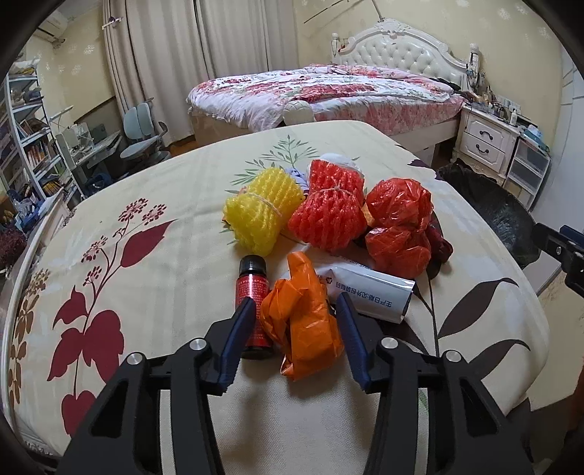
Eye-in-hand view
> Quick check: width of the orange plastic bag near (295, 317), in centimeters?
3.6 centimeters
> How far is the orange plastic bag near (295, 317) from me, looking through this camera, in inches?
4.3 inches
